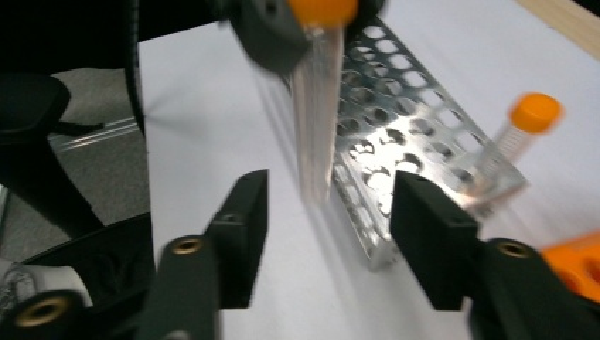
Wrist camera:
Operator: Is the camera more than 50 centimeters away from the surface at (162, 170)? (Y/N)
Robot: N
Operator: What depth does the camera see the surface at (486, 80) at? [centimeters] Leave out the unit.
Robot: 34.1
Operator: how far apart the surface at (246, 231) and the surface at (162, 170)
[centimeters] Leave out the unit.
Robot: 27.1
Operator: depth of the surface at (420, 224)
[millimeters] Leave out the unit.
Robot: 84
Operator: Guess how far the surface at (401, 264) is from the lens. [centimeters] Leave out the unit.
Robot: 24.3
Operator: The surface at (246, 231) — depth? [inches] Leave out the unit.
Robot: 2.9
